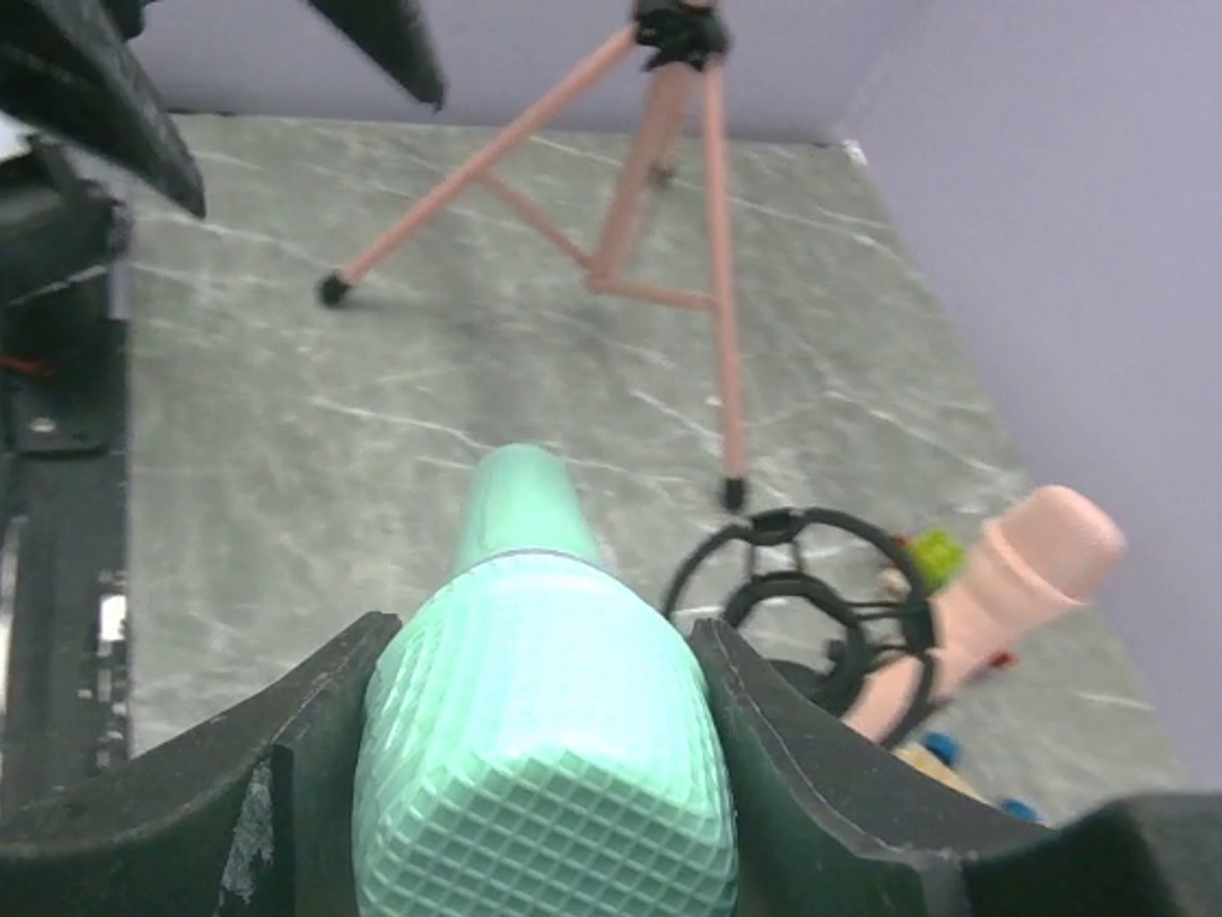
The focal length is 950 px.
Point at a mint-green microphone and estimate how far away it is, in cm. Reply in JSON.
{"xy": [542, 798], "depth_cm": 9.3}
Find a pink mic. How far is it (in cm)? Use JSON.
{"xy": [1044, 557], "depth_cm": 38.2}
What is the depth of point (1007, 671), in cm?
69.8
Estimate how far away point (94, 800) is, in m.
0.08
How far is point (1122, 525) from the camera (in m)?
0.74
